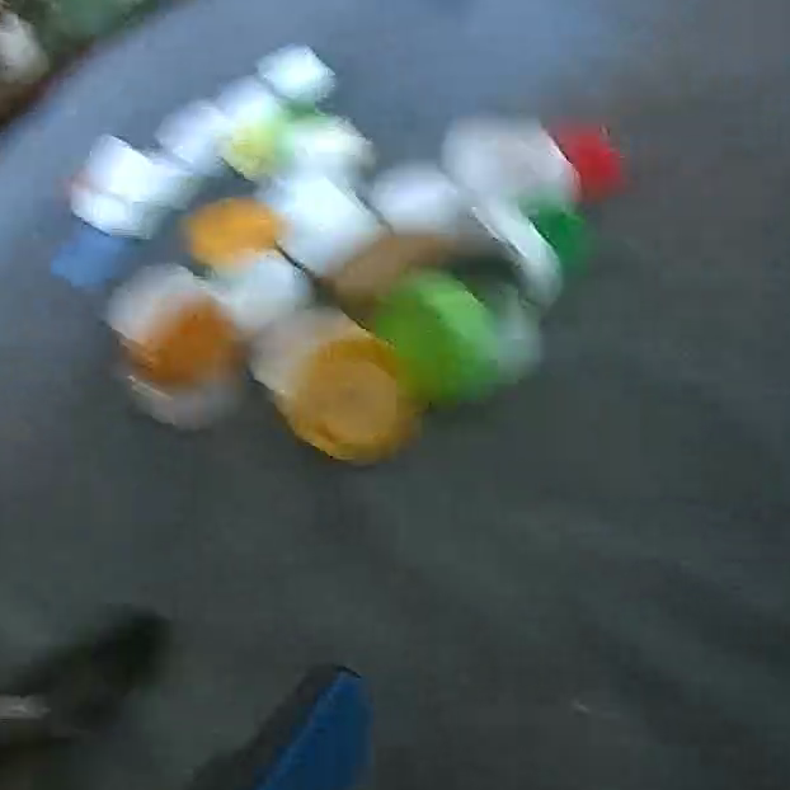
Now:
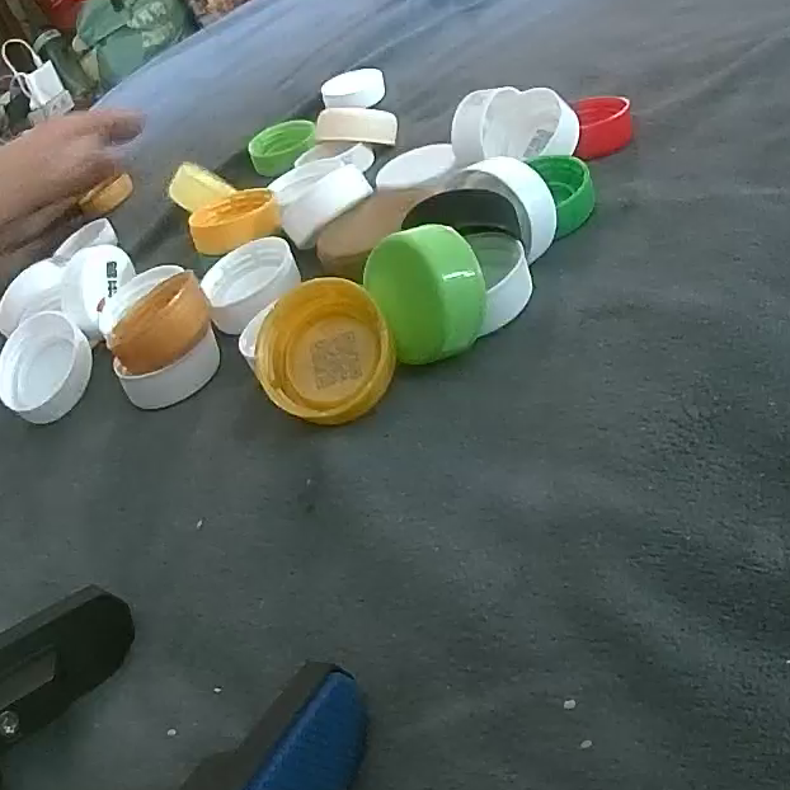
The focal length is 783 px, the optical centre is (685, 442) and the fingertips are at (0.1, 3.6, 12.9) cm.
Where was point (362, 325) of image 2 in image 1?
[382, 374]
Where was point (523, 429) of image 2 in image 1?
[529, 472]
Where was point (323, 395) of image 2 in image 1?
[347, 436]
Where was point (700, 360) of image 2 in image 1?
[686, 412]
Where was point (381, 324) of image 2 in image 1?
[400, 374]
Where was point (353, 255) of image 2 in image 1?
[361, 292]
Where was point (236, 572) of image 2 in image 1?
[271, 590]
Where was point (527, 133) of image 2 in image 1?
[522, 178]
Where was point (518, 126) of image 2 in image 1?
[513, 169]
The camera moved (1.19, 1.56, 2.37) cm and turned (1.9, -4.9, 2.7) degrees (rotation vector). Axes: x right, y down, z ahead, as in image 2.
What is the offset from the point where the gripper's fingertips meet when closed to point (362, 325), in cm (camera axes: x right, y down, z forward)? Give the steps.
Same point in image 1: (382, 374)
Lens distortion: large, but it has little effect on this depth
With the camera's turn undone = (382, 374) rotated by (-1.9, 4.9, -2.7) degrees = (455, 414)
Disparity in x = 455 - 362 = 93 px
Pixels from centre = 455 - 685 = -230 px
Depth = (focal length * move right - pixels from centre * move ahead) / disparity = (783 * 1.19 - (-230) * 2.37) / 93 = (931.77 - (-545.1)) / 93 = 1476.87 / 93 = 15.9 cm
Right of the camera ≈ -7.0 cm
Down from the camera ≈ -2.5 cm
From the fingertips = (right, down, depth) - fingertips = (-7.0, -2.5, 15.9) - (0.1, 3.6, 12.9) = (-7.1, -6.1, 3.0) cm
Would closing now pinch that exact spot? no
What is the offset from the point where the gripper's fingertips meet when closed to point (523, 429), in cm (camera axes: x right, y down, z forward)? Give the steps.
Same point in image 1: (529, 472)
Lens distortion: small
With the camera's turn undone = (529, 472) rotated by (-1.9, 4.9, -2.7) degrees = (600, 503)
Disparity in x = 600 - 523 = 77 px
Pixels from centre = 600 - 685 = -85 px
Depth = (focal length * move right - pixels from centre * move ahead) / disparity = (783 * 1.19 - (-85) * 2.37) / 77 = (931.77 - (-201.45)) / 77 = 1133.22 / 77 = 14.7 cm
Right of the camera = (x - centre x) * depth / focal length = (523 - 685) * 14.7 / 783 = -3.0 cm
Down from the camera = (y - centre y) * depth / focal length = (429 - 442) * 14.7 / 783 = -0.2 cm
From the fingertips = (right, down, depth) - fingertips = (-3.0, -0.2, 14.7) - (0.1, 3.6, 12.9) = (-3.1, -3.8, 1.8) cm
Would closing now pinch that exact spot? no
